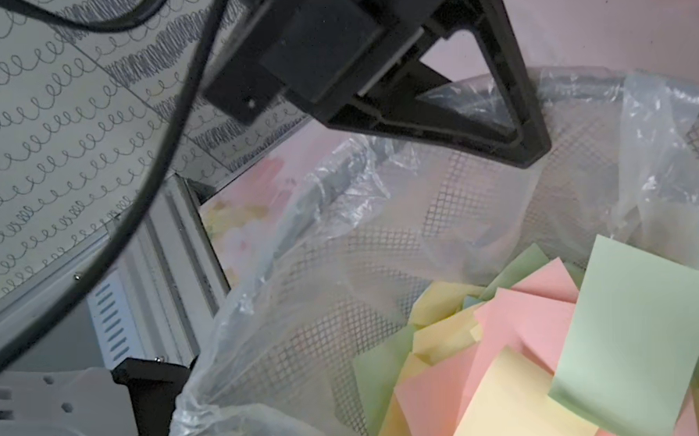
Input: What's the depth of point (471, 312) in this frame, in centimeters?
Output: About 26.4 cm from the camera.
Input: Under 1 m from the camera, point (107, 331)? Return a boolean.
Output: true
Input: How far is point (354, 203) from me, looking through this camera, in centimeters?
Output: 20.1 cm from the camera.
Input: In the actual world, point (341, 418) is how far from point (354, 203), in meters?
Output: approx 0.099 m
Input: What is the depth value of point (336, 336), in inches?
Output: Roughly 9.2 in.
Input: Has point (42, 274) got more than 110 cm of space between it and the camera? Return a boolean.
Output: false
